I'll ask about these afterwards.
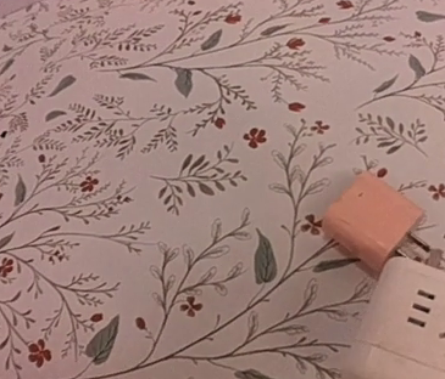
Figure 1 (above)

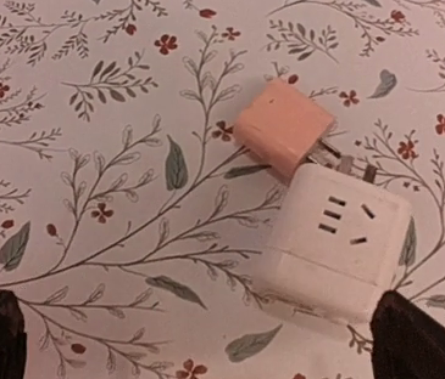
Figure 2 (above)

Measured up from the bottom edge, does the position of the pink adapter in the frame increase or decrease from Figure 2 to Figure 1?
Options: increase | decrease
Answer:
decrease
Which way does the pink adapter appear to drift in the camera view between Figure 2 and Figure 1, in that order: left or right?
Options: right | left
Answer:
right
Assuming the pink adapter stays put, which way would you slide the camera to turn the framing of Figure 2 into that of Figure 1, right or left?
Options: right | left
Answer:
left
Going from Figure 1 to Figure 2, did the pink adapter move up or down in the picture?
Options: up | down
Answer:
up
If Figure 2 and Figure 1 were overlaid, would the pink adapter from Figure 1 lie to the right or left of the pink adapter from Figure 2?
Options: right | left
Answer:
right
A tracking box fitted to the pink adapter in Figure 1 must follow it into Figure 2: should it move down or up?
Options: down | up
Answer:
up
